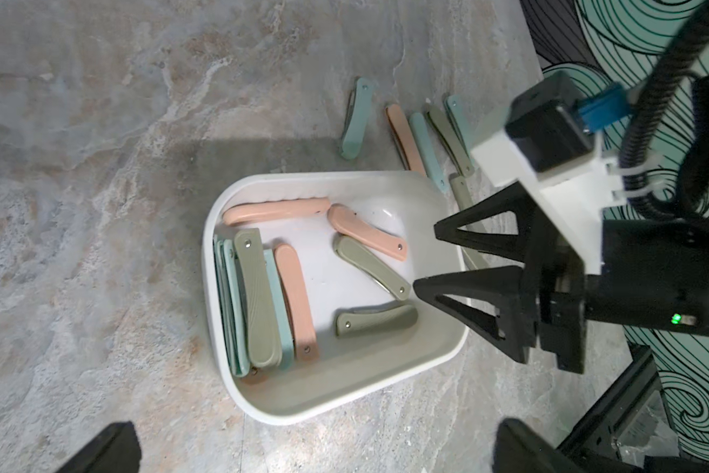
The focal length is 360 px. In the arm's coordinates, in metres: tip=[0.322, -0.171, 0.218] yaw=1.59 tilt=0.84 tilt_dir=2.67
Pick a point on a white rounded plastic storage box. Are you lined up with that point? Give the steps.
White rounded plastic storage box: pixel (396, 200)
Spot straight below the gripper: (182, 366)
Offset right in the picture ≈ 0.208 m
Offset up in the picture ≈ 0.153 m
Picture right, in the arm's axes = (cos(yaw), sin(yaw)) = (cos(1.59), sin(1.59)) = (-0.019, 1.000)
Picture up, in the arm's axes = (-sin(yaw), cos(yaw)) = (-1.000, -0.019)
Move = offset right × picture right + offset up × picture up = 0.208 × (-0.019, 1.000) + 0.153 × (-1.000, -0.019) = (-0.157, 0.205) m
Goal = tip + move = (0.322, -0.171) + (-0.157, 0.205) = (0.165, 0.034) m
Length of the move = √((-0.157)² + 0.205²) = 0.258 m
Lined up (within 0.02 m)? 0.258 ≥ 0.02, so no
